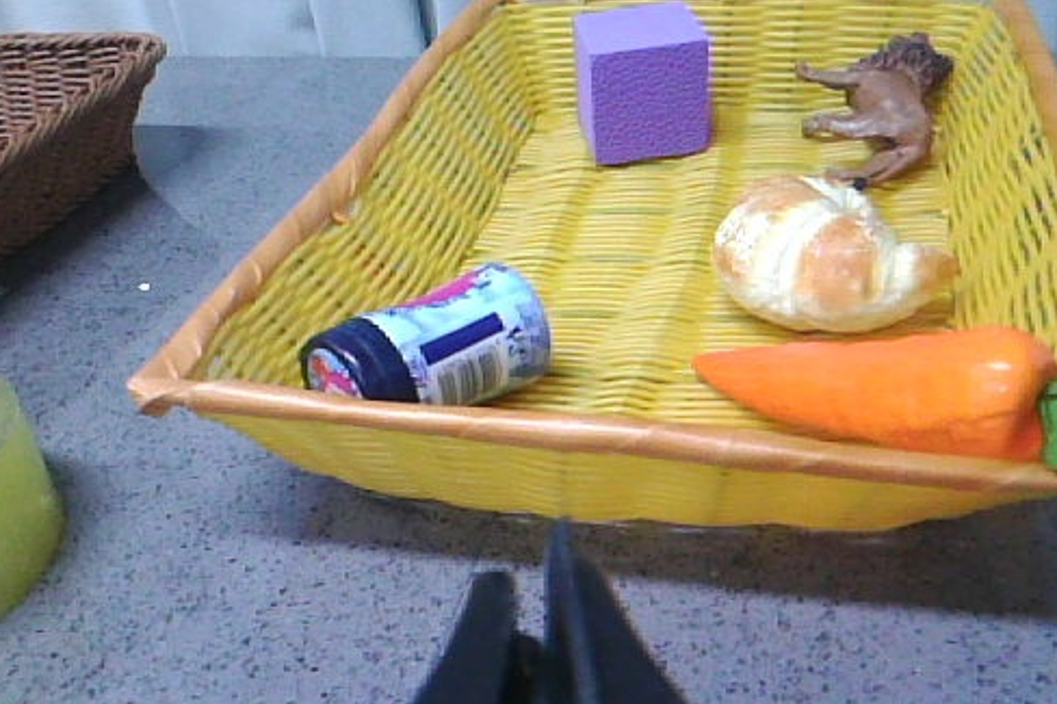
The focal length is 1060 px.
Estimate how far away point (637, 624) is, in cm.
32.0
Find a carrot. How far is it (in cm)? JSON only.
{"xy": [876, 393], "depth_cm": 31.7}
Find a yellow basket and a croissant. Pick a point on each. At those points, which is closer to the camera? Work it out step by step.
Yellow basket: pixel (486, 427), depth ≈ 29.8 cm
Croissant: pixel (817, 254), depth ≈ 40.0 cm
Comparison: 29.8 < 40.0
Closer: yellow basket
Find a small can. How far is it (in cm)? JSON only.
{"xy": [432, 339], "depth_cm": 36.3}
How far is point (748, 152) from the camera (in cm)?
56.2
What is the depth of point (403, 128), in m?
0.510
